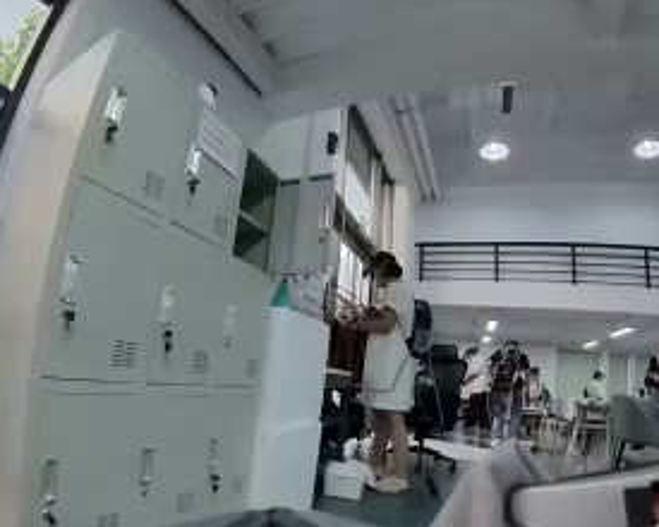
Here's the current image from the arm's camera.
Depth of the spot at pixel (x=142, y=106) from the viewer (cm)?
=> The depth is 88.2 centimeters.
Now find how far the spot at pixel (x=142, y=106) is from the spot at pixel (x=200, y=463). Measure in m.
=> roughly 1.082 meters
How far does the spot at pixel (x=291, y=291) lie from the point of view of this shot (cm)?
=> I'd estimate 162.0 centimeters.
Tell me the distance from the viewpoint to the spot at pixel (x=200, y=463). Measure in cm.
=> The spot at pixel (x=200, y=463) sits about 97.1 centimeters away.
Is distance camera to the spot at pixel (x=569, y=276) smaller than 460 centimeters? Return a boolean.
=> false
